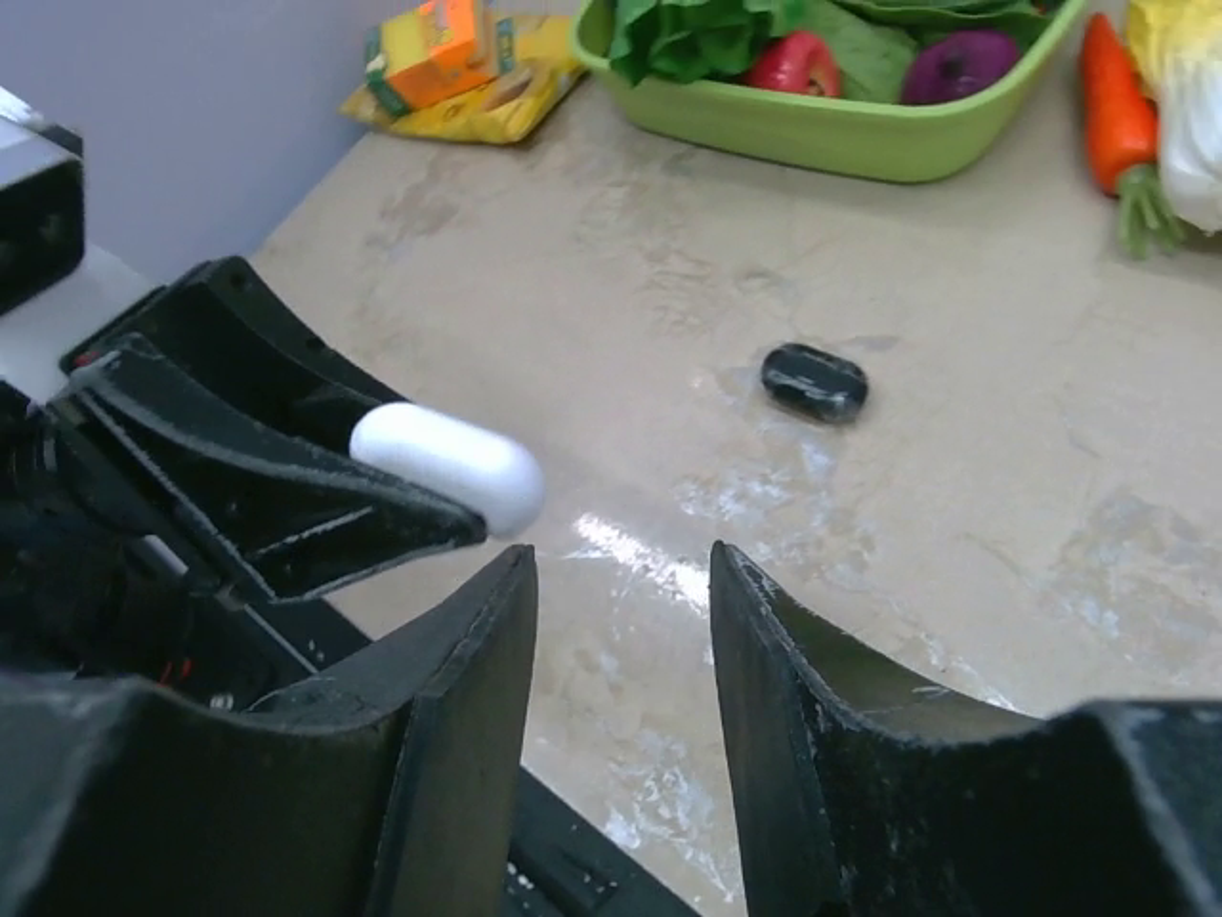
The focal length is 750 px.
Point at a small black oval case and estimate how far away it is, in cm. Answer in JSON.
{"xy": [816, 383], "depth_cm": 44.3}
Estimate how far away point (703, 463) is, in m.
0.467
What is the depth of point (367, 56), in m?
0.703
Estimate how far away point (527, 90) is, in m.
0.647
